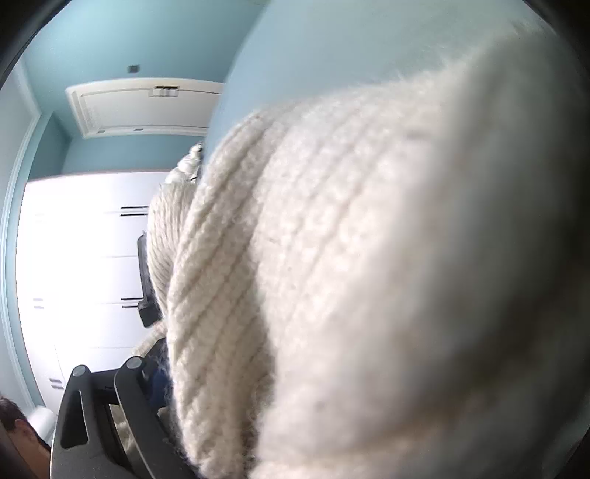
Q1. Locate a white door and estimate the distance from the camera (m).
A1. (143, 107), 1.59 m

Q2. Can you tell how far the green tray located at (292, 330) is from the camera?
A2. I don't see the green tray anywhere in the frame.

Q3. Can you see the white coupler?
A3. Nope

